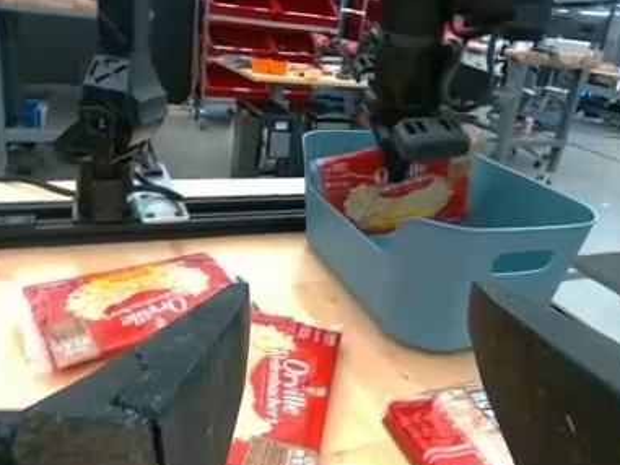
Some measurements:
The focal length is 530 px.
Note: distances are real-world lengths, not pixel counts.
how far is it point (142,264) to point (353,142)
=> 25.5 cm
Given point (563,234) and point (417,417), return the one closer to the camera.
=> point (417,417)
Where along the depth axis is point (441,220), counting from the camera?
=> 55.0 cm
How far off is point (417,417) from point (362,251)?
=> 14.9 cm
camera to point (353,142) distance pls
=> 56.9 cm
